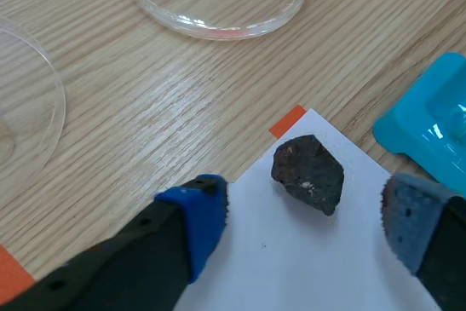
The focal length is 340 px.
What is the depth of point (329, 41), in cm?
16.0
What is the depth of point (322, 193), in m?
0.11
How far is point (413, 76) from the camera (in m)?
0.16
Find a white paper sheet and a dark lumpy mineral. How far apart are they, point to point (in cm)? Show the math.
White paper sheet: pixel (303, 300), depth: about 11.6 cm
Dark lumpy mineral: pixel (311, 175), depth: about 11.5 cm
Offset across the image: about 4.3 cm
Depth offset = 11.6 - 11.5 = 0.1 cm
Distance = sqrt(offset across the image^2 + depth offset^2) = sqrt(4.3^2 + 0.1^2) = 4.3 cm
